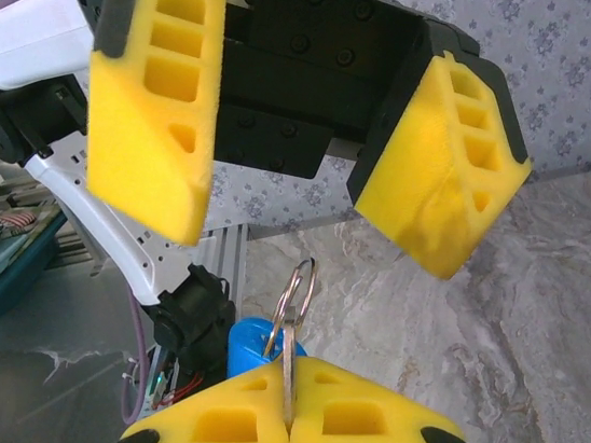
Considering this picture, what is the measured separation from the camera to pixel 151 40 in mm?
90

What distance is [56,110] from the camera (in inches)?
15.69

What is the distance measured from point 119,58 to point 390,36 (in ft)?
0.295

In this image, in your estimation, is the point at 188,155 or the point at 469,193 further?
the point at 469,193

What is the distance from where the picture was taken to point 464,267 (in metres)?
0.615

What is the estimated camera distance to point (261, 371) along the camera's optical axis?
0.084 meters

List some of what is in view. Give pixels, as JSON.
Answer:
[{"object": "metal keyring", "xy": [299, 287]}]

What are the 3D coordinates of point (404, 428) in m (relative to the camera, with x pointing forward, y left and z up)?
(0.062, -0.016, -0.031)

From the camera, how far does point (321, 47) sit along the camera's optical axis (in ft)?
0.447

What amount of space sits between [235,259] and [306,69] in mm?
623

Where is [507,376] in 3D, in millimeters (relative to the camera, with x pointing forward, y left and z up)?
(468, -234, -172)

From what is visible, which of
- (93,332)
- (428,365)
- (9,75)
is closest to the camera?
(9,75)

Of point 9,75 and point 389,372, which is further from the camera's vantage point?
point 389,372

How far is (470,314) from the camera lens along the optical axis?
0.546 meters

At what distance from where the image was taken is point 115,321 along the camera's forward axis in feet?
2.206

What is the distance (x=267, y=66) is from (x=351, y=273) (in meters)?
0.540

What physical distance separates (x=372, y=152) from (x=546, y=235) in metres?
0.598

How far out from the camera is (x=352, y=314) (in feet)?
1.925
